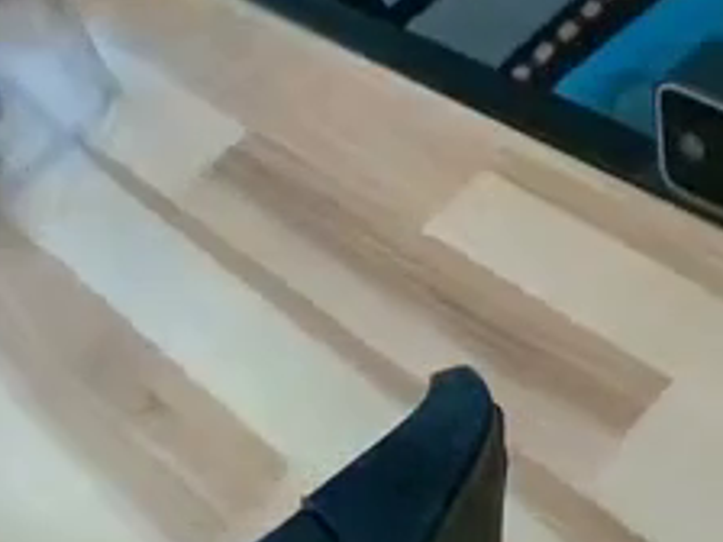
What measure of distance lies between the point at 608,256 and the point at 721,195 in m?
0.042

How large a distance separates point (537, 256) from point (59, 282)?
0.587ft

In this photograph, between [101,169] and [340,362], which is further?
[101,169]

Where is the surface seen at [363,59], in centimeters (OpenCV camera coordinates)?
(0.2, -8.7, 43.6)

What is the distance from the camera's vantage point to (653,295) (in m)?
0.311

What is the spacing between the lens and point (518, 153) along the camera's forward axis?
0.371 meters

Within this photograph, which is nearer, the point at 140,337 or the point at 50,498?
the point at 50,498

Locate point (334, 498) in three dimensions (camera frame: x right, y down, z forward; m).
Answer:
(-0.002, 0.016, 0.078)

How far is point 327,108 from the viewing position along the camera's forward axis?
0.423 meters

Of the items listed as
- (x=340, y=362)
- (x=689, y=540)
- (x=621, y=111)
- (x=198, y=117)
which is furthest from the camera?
(x=198, y=117)

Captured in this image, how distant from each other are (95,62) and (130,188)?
0.091m

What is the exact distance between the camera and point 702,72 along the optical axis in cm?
28.7

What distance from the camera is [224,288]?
1.234 feet

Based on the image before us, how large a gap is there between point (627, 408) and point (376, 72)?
0.194 metres

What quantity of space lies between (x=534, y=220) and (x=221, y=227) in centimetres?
11.8

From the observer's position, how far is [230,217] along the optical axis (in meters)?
0.399

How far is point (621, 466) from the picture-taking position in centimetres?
28.0

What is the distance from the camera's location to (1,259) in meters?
0.426

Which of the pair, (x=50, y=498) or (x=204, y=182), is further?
(x=204, y=182)

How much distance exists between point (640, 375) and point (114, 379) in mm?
175

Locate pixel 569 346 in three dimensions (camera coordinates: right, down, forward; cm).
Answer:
(6.3, 2.3, 31.0)

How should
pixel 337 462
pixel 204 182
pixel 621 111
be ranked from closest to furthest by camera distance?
pixel 337 462 < pixel 621 111 < pixel 204 182

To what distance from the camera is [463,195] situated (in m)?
0.367
